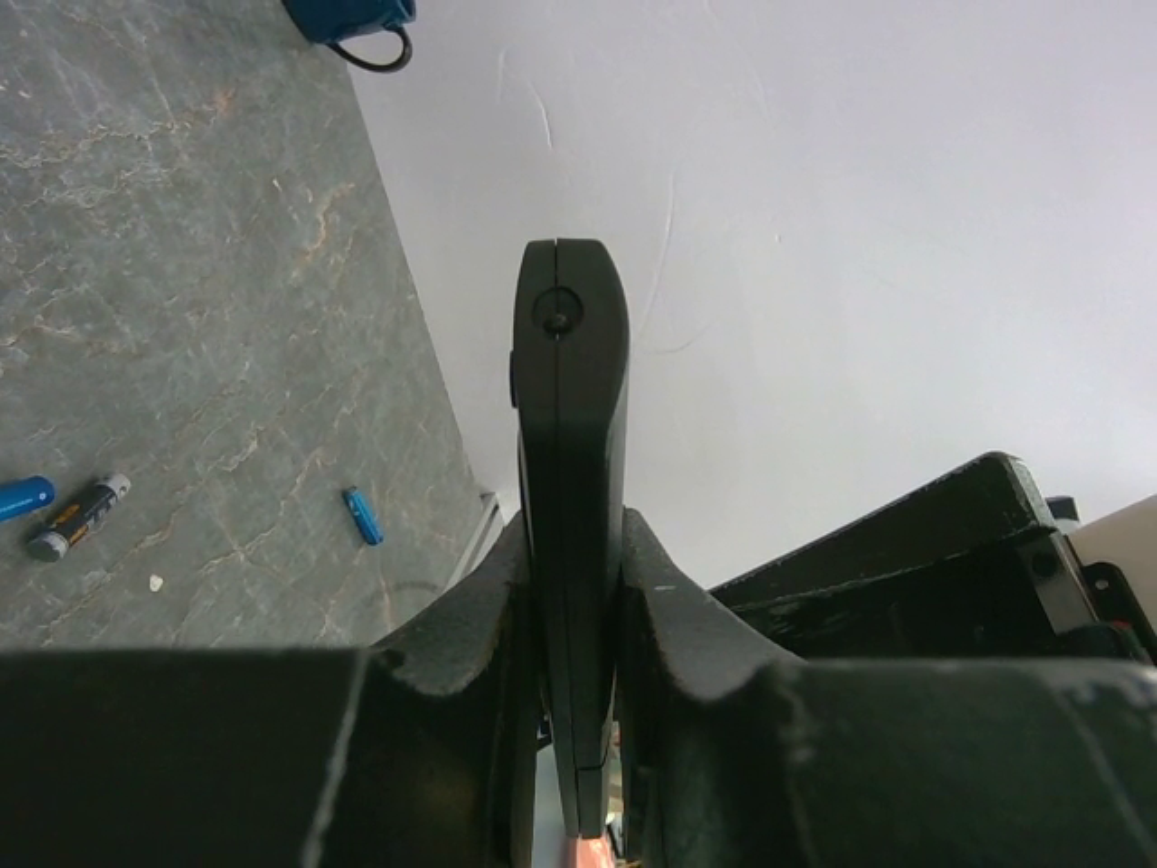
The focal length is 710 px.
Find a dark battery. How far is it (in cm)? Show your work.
Pixel: (85, 510)
Endpoints: (38, 558), (120, 476)
Apparent span = √((120 − 38)² + (558 − 476)²) = 116 px
Physical span ≈ 4.0 cm
Distance = focal length × physical span / apparent span = 710 × 4.0 / 116 = 24.5 cm
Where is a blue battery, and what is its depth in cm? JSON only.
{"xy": [358, 507], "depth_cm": 45.5}
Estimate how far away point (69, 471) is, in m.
0.250
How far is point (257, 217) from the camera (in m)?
0.424
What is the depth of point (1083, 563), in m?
0.165
